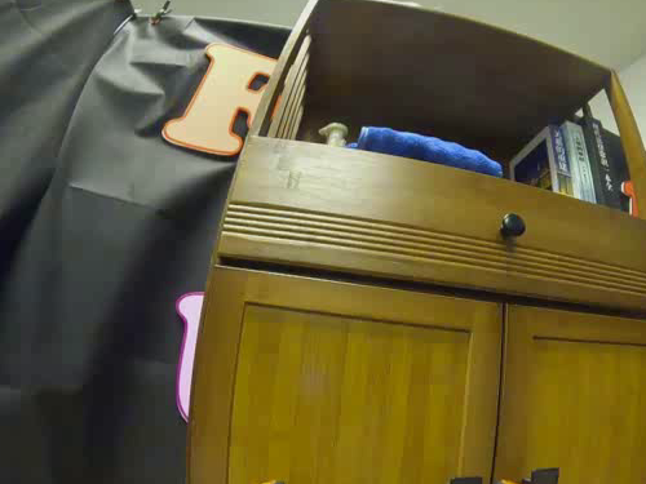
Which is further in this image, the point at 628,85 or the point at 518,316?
the point at 628,85

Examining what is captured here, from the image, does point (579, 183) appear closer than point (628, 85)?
Yes

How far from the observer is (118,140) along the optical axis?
0.72m

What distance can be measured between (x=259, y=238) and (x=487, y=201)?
23.7cm

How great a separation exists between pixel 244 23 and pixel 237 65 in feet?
0.63

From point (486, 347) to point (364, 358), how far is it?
4.38 inches

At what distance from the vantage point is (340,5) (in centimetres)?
63.3

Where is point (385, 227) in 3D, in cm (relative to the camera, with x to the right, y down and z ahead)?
(5.8, -1.6, 38.1)

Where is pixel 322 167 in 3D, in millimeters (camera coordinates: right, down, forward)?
(-2, -86, 410)

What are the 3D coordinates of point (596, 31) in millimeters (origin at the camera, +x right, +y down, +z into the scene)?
(1289, -1309, 1508)

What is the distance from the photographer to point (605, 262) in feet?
1.27

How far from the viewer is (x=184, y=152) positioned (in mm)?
789

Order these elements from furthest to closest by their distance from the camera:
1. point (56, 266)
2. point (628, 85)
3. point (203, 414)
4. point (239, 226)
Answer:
point (628, 85)
point (56, 266)
point (239, 226)
point (203, 414)

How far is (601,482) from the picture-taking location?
28.3cm

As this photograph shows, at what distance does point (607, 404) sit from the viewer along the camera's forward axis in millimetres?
319

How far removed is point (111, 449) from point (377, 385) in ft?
1.87

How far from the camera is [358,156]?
42.2 cm

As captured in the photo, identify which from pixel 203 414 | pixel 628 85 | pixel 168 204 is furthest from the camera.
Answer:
pixel 628 85

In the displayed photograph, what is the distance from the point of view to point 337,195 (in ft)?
1.29

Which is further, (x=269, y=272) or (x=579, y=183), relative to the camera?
(x=579, y=183)

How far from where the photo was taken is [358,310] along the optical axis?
34.0 centimetres

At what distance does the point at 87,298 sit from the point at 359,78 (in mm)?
687

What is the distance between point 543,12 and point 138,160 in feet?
6.40
